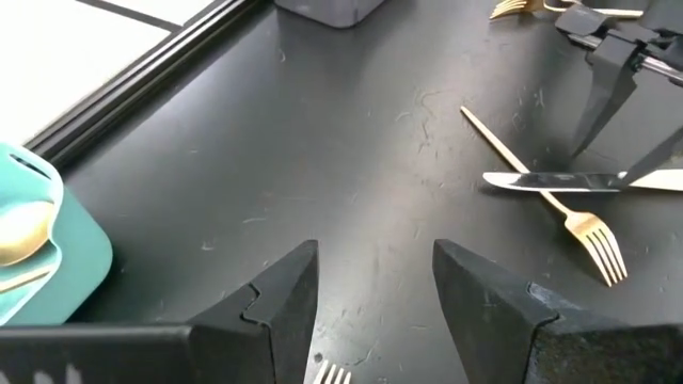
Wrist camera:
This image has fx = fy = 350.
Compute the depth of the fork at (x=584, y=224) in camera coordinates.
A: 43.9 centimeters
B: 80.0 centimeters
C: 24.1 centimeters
C
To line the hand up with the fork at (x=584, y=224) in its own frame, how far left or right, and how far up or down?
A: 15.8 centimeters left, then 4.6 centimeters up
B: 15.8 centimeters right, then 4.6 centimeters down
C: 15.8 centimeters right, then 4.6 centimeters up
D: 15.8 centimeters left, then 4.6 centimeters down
B
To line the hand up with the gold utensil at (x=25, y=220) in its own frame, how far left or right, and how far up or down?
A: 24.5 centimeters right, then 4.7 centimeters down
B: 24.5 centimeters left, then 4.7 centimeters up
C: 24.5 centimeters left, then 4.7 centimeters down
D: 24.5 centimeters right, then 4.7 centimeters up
C
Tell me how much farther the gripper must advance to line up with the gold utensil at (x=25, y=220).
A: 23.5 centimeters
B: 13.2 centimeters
B
